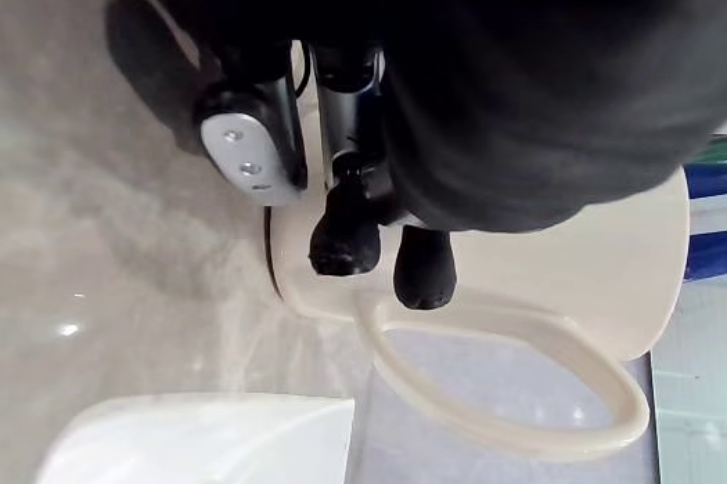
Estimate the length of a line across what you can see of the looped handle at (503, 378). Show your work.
True span: about 8.8 cm
Endpoints: (374, 356), (647, 403)
Apparent span = sqrt((647 - 374)^2 + (403 - 356)^2) = 277 px
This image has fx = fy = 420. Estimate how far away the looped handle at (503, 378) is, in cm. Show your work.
Depth = focal length * true span / apparent span = 420 * 8.8 / 277 = 13.3 cm
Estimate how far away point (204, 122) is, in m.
0.081
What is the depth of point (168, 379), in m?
0.076
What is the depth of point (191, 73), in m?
0.080
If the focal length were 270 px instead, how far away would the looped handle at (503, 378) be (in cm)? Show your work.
Depth = focal length * true span / apparent span = 270 * 8.8 / 277 = 8.6 cm
